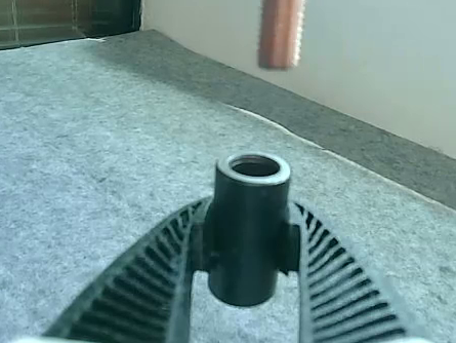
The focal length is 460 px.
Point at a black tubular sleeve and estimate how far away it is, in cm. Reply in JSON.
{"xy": [250, 224], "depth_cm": 11.2}
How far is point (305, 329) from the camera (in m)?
0.08
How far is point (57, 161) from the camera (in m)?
0.40
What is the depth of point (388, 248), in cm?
34.4
